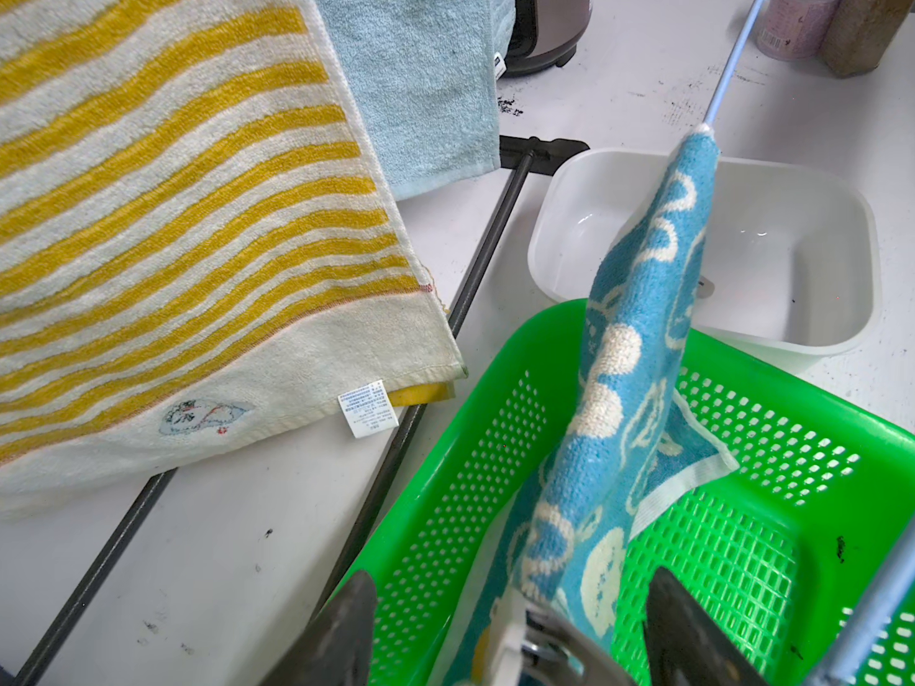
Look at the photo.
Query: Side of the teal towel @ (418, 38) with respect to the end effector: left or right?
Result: Left
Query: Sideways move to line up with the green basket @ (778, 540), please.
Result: Right by 18.1 cm
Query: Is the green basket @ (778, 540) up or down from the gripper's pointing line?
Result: Down
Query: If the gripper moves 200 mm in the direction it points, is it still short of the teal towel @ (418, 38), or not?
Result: Yes
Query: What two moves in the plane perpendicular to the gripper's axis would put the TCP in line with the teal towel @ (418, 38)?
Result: Left by 6.5 cm / up by 13.8 cm
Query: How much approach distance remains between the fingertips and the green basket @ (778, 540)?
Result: About 13.3 cm
